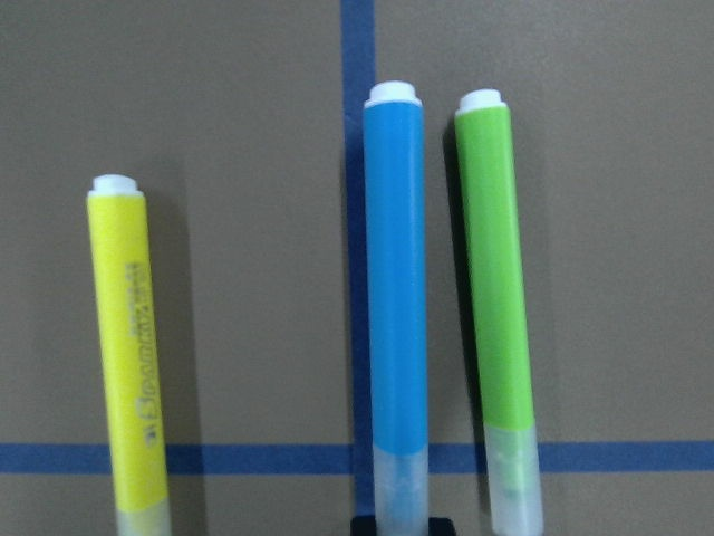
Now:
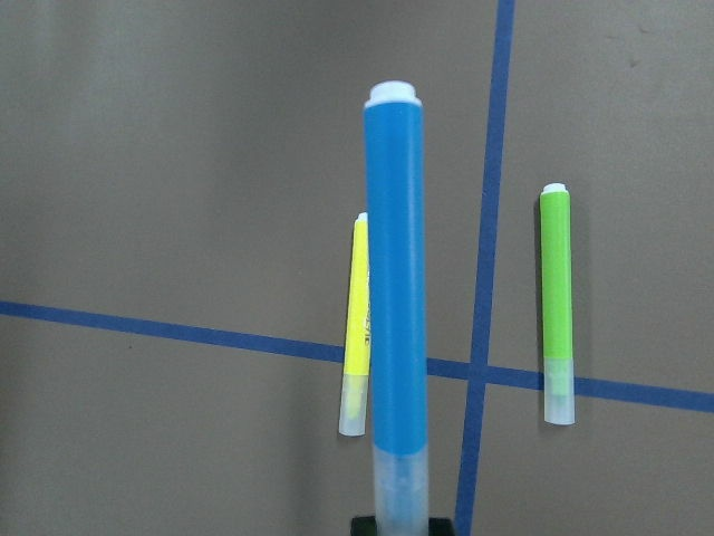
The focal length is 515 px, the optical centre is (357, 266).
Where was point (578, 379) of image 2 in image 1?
[541, 447]
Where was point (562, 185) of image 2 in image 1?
[496, 95]
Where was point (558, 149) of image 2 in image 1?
[479, 19]
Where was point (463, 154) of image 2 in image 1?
[298, 40]
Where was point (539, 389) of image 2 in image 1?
[479, 472]
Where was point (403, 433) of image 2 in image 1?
moved
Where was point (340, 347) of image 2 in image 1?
[105, 448]
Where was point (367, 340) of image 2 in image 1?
[152, 435]
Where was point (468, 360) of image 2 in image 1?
[348, 439]
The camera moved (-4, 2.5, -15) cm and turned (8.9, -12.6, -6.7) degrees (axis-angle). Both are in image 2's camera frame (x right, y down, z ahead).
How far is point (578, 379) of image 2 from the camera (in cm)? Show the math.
Match in image 1: (541, 447)
Lens distortion: small
With the camera's turn undone = (541, 447) rotated by (-8.9, 12.6, 6.7) degrees = (670, 603)
Shift in y = 603 − 379 = 224 px
Pixels from centre = 603 − 266 = 337 px
Depth = (focal length × move down − pixels from centre × move ahead) ÷ shift = (515 × 2.5 − 337 × (-15)) ÷ 224 = (1287.5 − (-5055)) ÷ 224 = 6342.5 ÷ 224 = 28.3 cm
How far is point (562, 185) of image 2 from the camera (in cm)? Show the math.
Match in image 1: (496, 95)
Lens distortion: small
With the camera's turn undone = (496, 95) rotated by (-8.9, 12.6, 6.7) degrees = (635, 194)
Shift in x = 635 − 562 = 73 px
Pixels from centre = 635 − 357 = 278 px
Depth = (focal length × move right − pixels from centre × move ahead) ÷ shift = (515 × (-4) − 278 × (-15)) ÷ 73 = (-2060 − (-4170)) ÷ 73 = 2110 ÷ 73 = 28.9 cm
